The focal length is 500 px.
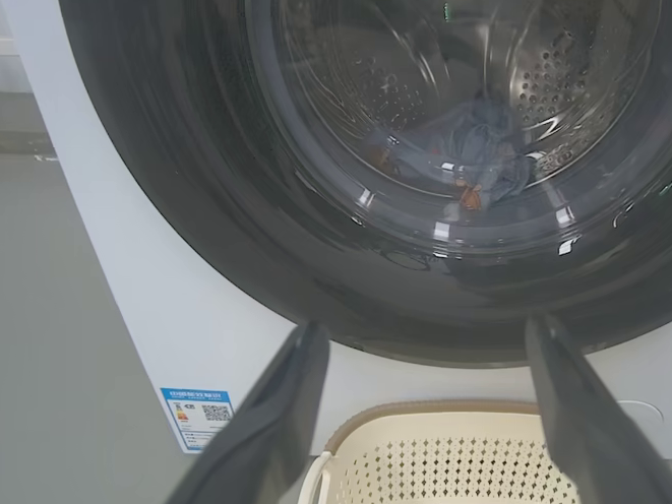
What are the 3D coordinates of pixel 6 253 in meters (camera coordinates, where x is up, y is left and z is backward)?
(-0.002, 0.552, -0.961)

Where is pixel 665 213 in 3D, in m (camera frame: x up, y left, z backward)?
(0.026, -0.225, -0.307)

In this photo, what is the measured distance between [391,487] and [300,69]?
1.360 ft

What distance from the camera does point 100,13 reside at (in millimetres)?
296

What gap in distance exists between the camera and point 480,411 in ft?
1.529

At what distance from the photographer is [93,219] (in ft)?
1.371

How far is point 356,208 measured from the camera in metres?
0.382

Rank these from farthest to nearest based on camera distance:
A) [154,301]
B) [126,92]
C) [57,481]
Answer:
[57,481], [154,301], [126,92]

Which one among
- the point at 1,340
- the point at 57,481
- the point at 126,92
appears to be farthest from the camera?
the point at 1,340

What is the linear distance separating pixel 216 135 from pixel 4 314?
664 mm

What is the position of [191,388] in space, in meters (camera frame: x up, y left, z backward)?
(-0.133, 0.137, -0.525)

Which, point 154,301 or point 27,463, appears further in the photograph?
point 27,463

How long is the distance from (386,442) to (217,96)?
13.66 inches

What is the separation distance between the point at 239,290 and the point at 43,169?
988 millimetres

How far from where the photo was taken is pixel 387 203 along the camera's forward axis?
15.37 inches

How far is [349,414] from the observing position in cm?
51.3

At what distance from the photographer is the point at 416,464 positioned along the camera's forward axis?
504mm

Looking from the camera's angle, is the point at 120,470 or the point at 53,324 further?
the point at 53,324

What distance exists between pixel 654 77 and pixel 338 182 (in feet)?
0.768

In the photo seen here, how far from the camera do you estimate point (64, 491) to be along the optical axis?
23.25 inches

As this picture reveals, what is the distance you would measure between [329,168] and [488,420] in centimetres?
28.7

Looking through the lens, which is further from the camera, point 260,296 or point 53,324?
point 53,324

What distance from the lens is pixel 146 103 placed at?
317mm
